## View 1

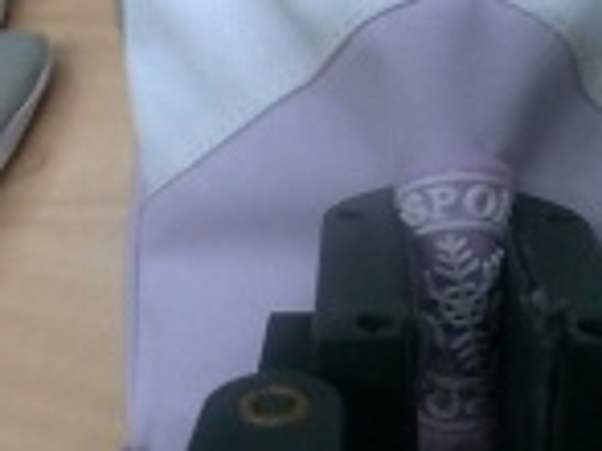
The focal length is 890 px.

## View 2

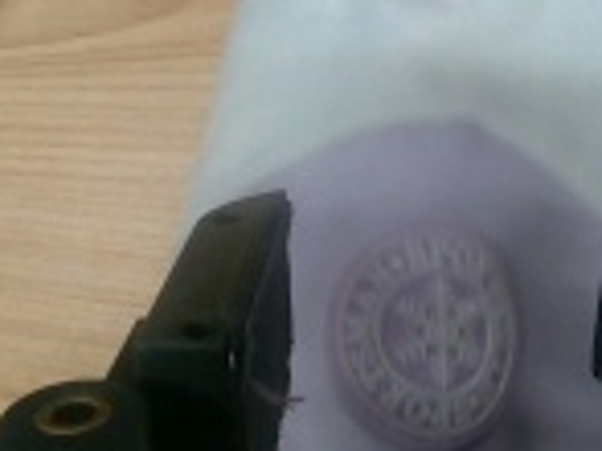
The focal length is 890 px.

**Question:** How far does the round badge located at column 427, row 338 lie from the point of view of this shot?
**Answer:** 10.2 centimetres

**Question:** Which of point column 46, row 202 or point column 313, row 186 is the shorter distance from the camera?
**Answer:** Point column 313, row 186

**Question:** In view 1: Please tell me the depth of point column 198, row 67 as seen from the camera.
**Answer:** 11.3 centimetres

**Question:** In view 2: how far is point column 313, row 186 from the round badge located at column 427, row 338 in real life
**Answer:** 3.1 centimetres

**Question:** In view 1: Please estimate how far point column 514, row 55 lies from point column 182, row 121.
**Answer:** 4.4 centimetres

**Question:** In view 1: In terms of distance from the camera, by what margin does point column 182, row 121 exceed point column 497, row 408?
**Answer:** 2.3 centimetres

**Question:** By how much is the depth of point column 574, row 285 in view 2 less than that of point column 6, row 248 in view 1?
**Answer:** 14.6 centimetres

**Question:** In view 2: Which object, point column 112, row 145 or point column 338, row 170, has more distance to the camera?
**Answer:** Point column 112, row 145

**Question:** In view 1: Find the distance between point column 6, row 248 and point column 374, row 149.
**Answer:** 17.6 centimetres

